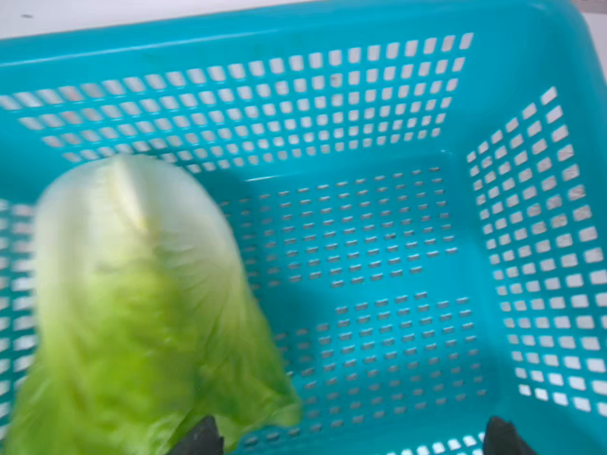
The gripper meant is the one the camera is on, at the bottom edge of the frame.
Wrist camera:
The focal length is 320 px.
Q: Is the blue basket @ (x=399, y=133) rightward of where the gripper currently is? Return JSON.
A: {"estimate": true}
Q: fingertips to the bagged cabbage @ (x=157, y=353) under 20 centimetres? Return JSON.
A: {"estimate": true}
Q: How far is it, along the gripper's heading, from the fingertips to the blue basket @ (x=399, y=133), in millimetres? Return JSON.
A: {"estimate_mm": 183}
